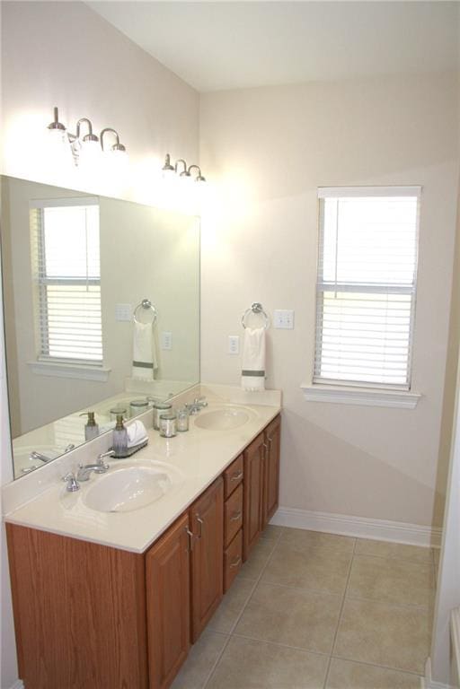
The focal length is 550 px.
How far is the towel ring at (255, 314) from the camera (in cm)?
333.2
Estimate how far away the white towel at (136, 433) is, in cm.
247.7
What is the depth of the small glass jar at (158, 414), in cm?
281.8
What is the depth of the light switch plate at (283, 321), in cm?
330.1
